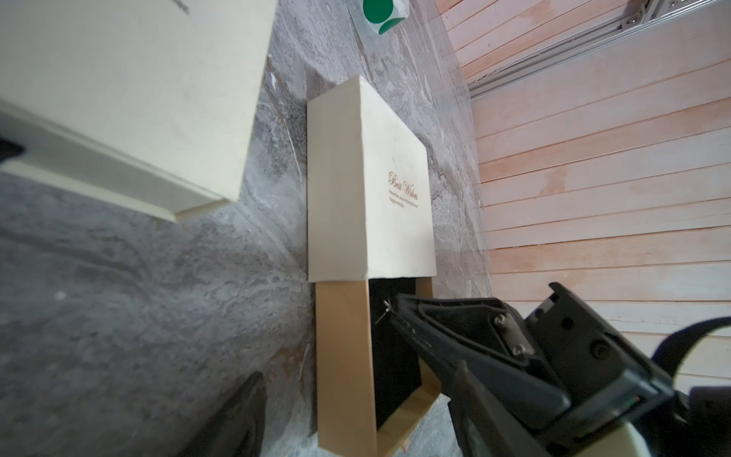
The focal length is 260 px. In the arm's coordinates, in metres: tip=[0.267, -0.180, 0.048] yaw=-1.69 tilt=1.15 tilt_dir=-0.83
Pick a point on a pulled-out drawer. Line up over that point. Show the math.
Pulled-out drawer: pixel (345, 356)
Going straight down, the gripper lands at: (295, 368)
Error right in the picture ≈ 0.007 m
Error up in the picture ≈ 0.006 m
Picture right, in the arm's axes = (cos(yaw), sin(yaw)) = (cos(-1.69), sin(-1.69)) = (-0.119, -0.993)
Picture up, in the arm's axes = (-sin(yaw), cos(yaw)) = (0.993, -0.119)
Move = error right * picture right + error up * picture up = 0.007 * (-0.119, -0.993) + 0.006 * (0.993, -0.119) = (0.005, -0.008) m
Goal = tip + move = (0.267, -0.180) + (0.005, -0.008) = (0.272, -0.188) m
Length of the move = sqrt(0.005^2 + (-0.008)^2) = 0.009 m
Already lined up (within 0.02 m)? 0.009 < 0.02, so yes
